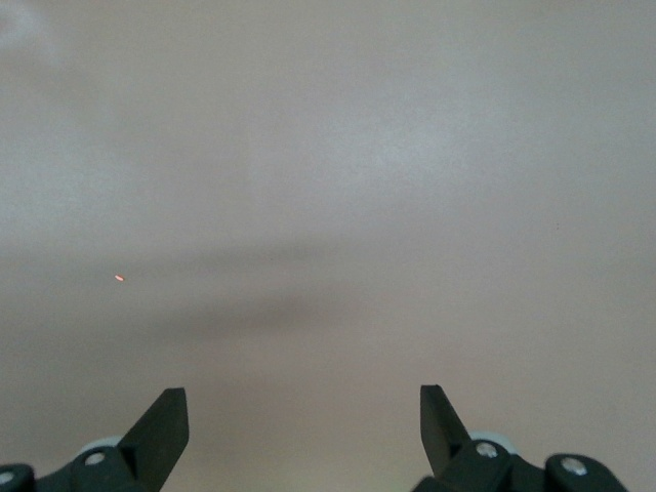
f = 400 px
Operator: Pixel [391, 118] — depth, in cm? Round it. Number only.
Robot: 59
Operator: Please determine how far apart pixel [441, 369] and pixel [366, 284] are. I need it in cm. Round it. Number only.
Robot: 19
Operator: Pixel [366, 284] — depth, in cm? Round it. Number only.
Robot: 63
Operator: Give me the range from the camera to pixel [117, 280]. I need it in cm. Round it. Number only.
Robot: 64
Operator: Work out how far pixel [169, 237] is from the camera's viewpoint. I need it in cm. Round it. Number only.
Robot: 63
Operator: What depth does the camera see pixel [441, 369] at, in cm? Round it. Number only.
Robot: 65
